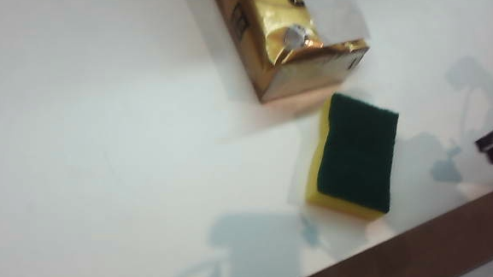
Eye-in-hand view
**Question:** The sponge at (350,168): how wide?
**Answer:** approximately 69 mm

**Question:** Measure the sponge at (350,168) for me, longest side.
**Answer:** approximately 105 mm

